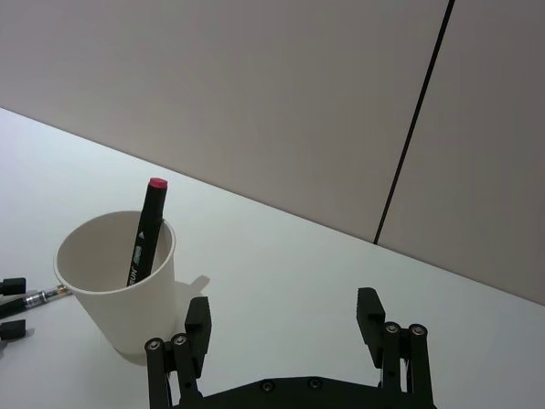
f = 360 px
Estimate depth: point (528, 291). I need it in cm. approx. 38.6 cm
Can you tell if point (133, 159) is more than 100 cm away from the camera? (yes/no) no
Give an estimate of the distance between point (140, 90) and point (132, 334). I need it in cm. approx. 33.3 cm
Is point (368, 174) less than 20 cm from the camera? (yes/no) no
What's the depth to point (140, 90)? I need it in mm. approx. 493 mm
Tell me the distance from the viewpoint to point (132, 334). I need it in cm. approx. 30.3 cm
